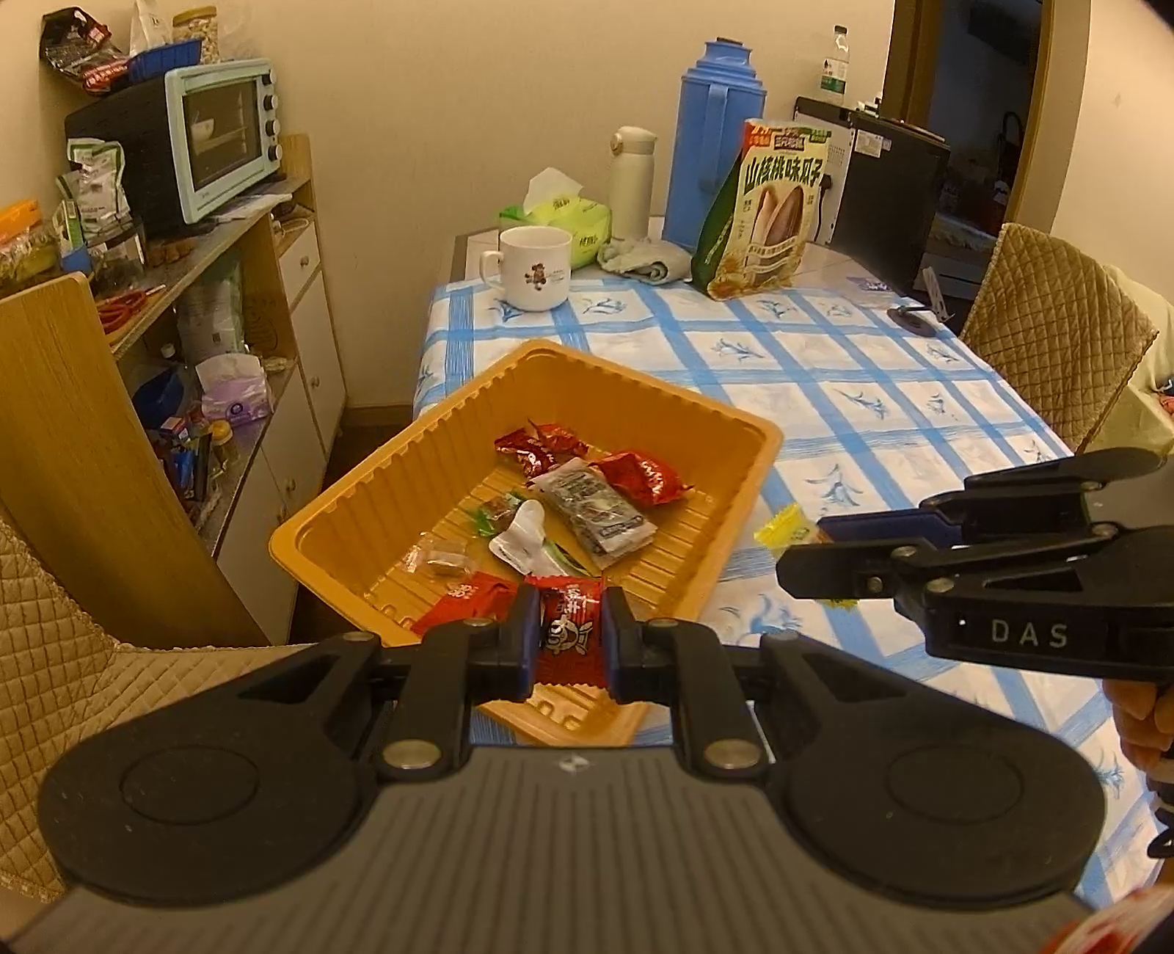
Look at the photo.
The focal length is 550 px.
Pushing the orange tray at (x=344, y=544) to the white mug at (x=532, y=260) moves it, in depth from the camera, farther
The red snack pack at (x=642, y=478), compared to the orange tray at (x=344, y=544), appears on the right side in the image.
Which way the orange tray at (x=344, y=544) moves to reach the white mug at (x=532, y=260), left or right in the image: right.
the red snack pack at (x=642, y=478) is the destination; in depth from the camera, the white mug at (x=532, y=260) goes closer
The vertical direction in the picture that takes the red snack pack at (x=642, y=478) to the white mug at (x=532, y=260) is up.
